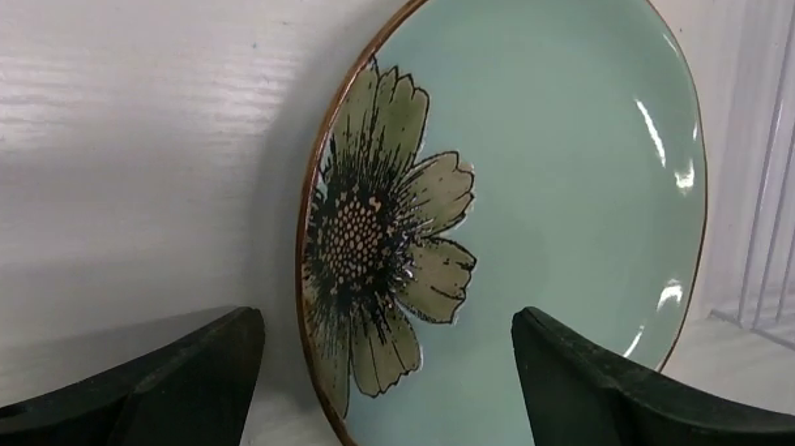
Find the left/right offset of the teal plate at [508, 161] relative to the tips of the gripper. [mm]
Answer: Right 46 mm.
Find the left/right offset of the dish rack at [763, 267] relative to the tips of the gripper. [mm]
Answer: Right 232 mm.
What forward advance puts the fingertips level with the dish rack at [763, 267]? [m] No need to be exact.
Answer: 0.11 m.
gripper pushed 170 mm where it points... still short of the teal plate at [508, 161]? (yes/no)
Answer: No.
